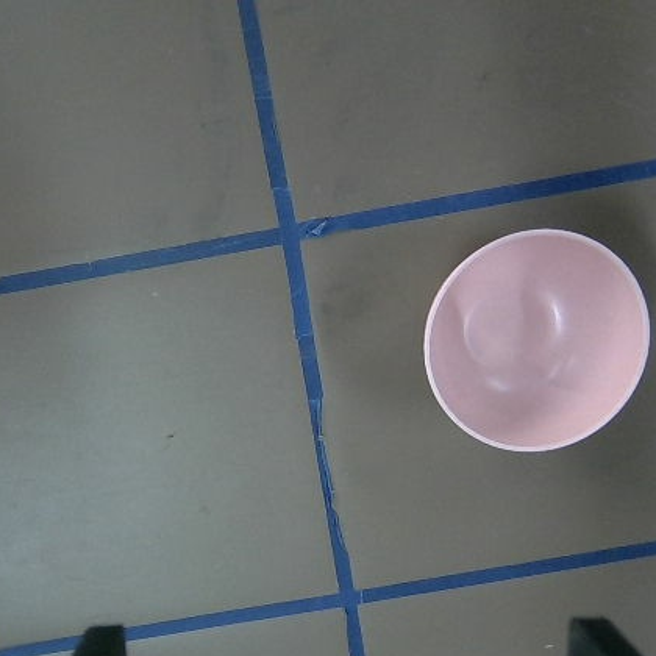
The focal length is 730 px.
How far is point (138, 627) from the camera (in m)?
0.48
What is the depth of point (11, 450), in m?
0.45
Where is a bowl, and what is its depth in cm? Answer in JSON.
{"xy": [538, 328], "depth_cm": 42.8}
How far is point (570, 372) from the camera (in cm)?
42.5
